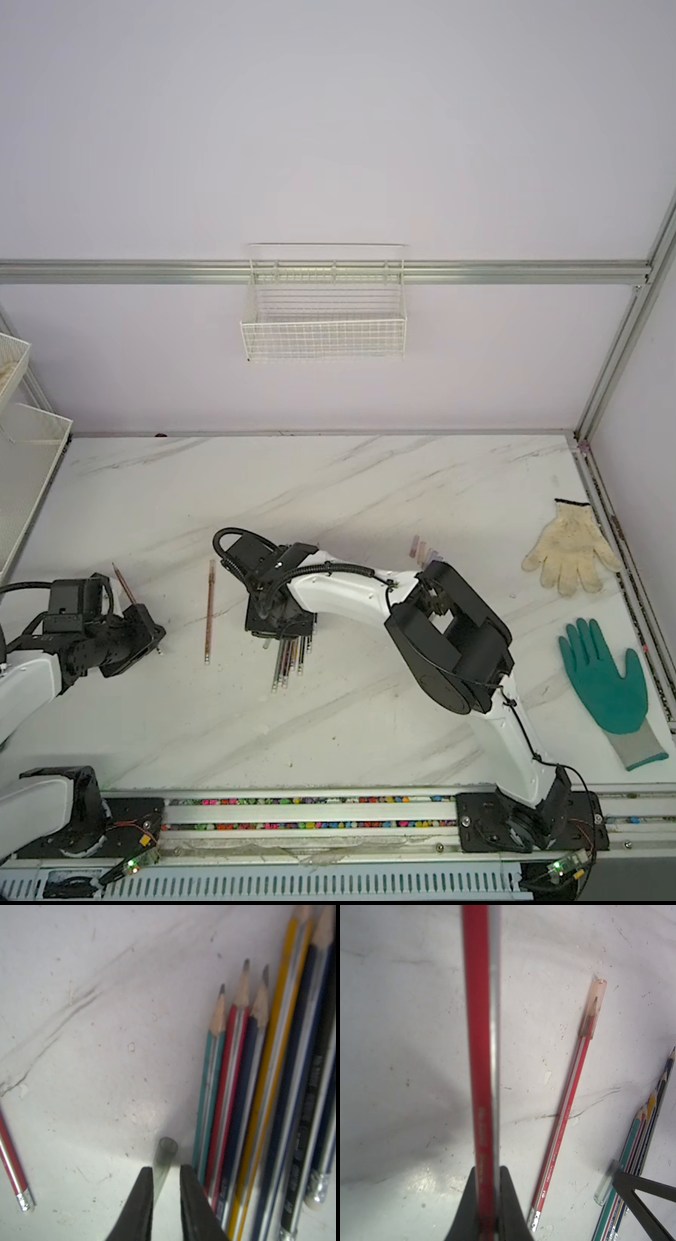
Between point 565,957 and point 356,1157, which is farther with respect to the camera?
point 565,957

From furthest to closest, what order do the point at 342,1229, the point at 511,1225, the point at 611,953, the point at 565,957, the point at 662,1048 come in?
the point at 662,1048 > the point at 611,953 > the point at 565,957 > the point at 342,1229 > the point at 511,1225

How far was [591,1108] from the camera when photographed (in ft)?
0.621

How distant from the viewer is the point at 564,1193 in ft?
0.591

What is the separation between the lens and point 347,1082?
3.03 inches

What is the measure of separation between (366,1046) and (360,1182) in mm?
60

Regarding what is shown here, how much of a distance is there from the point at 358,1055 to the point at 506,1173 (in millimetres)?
84

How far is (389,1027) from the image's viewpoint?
84mm

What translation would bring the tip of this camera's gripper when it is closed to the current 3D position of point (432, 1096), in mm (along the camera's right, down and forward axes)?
(-33, -37, 4)

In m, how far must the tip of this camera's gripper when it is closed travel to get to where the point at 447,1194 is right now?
0.037

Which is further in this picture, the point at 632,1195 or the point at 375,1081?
the point at 632,1195

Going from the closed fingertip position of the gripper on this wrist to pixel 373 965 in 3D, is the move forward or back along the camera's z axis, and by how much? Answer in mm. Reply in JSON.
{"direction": "back", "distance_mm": 18}

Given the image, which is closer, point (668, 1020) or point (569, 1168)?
point (569, 1168)

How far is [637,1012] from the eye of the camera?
219mm

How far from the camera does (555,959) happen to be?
0.458ft

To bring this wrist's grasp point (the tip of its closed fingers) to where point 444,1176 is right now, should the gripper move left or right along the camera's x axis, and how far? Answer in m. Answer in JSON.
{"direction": "left", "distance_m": 0.029}

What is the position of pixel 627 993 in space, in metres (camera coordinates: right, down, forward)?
(0.119, -0.075, 0.202)

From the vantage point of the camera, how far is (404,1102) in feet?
0.300

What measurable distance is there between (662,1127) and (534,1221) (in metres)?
0.257

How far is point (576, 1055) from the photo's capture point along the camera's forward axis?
16.6 centimetres

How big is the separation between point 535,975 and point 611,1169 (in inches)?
8.37

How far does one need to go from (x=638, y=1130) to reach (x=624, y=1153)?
0.100ft

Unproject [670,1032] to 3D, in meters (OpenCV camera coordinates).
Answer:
(0.220, -0.052, 0.279)

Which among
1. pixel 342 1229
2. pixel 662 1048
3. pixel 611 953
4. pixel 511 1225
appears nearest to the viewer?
pixel 511 1225

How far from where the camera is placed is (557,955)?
140 mm

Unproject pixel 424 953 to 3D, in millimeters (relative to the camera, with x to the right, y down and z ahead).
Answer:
(-41, -56, 89)

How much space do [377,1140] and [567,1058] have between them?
14.0 centimetres
